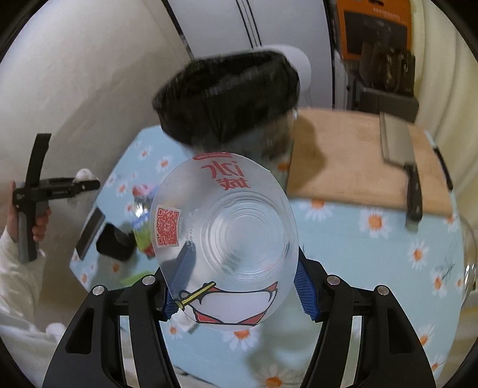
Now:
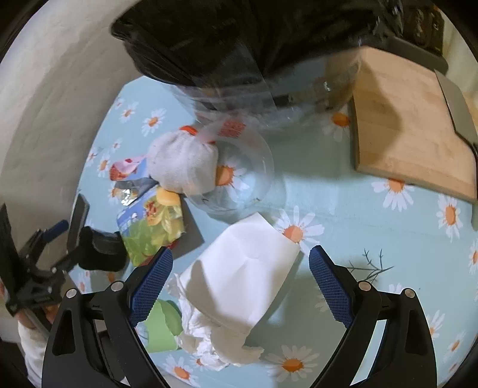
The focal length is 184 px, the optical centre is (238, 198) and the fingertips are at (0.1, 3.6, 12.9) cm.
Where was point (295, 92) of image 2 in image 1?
[248, 147]
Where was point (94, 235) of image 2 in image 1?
[115, 230]
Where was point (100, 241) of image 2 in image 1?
[119, 234]
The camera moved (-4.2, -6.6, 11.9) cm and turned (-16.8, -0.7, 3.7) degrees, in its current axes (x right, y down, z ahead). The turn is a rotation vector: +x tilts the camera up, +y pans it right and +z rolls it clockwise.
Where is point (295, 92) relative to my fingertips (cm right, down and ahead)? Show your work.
Same point in image 1: (248, 147)
Lens distortion: too large to triangulate
Depth by eye ≈ 11.2 cm
Right of the camera ≈ 4.1 cm
Down from the camera ≈ -7.6 cm
Offset = (right, down, depth) − fingertips = (4.1, -7.6, 11.2) − (0.1, 3.6, 12.9) = (4.0, -11.2, -1.7) cm
Is that point where the fingertips would close? no
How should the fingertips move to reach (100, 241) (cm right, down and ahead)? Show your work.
Same point in image 1: (119, 234)
Lens distortion: significant, but it mostly cancels in the depth
Corrected for the turn = (119, 234) rotated by (16.8, 0.7, -3.7) degrees = (125, 187)
Disparity in y = 187 − 241 = -54 px
Pixels from centre = 187 − 198 = -11 px
Depth = (focal length × move down − pixels from centre × move ahead) ÷ disparity = (184 × (-6.6) − (-11) × 11.9) ÷ (-54) = (-1214.4 − (-130.9)) ÷ (-54) = -1083.5 ÷ (-54) = 20.1 cm
Right of the camera ≈ -19.4 cm
Down from the camera ≈ 6.0 cm
Offset = (right, down, depth) − fingertips = (-19.4, 6.0, 20.1) − (0.1, 3.6, 12.9) = (-19.5, 2.4, 7.2) cm
Is that point where the fingertips would close? no
